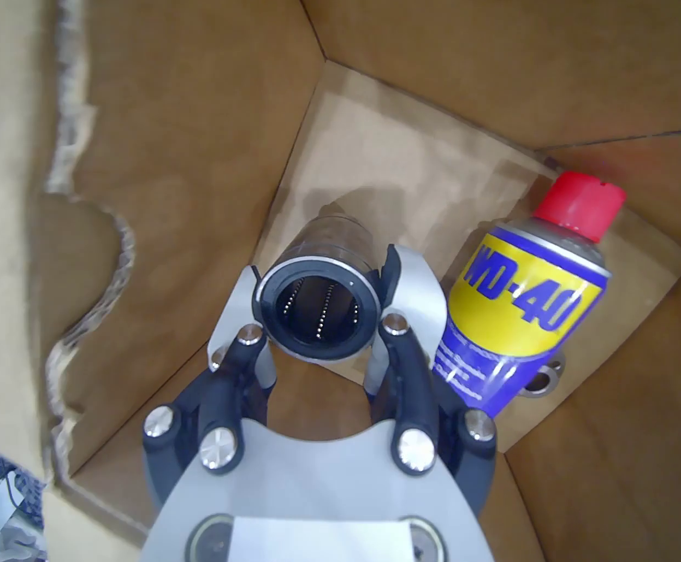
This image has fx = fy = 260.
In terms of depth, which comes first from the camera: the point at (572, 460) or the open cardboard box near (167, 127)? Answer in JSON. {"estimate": "open cardboard box near (167, 127)"}
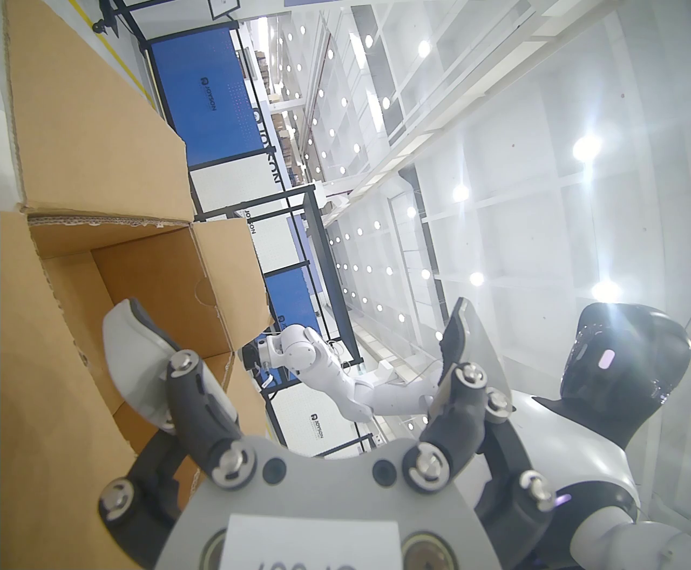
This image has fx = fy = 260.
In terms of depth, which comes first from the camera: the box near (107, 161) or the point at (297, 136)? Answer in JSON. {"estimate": "box near (107, 161)"}
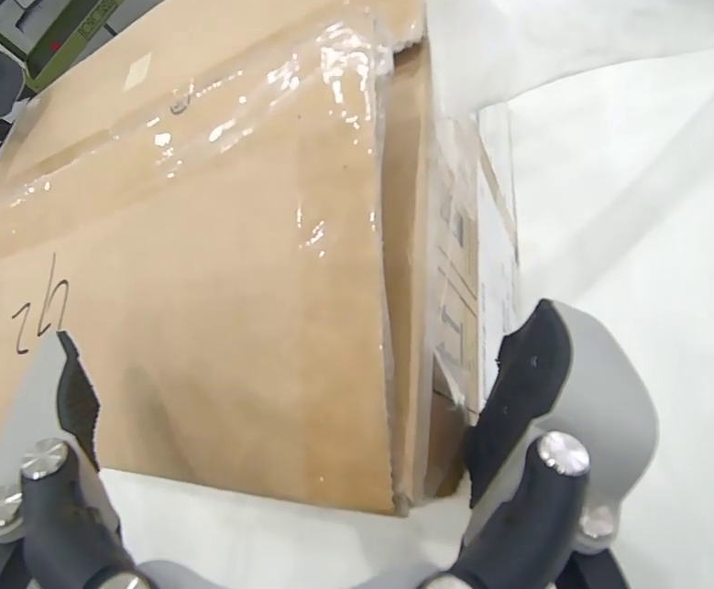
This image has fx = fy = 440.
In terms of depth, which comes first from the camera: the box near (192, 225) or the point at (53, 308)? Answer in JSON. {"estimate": "box near (192, 225)"}
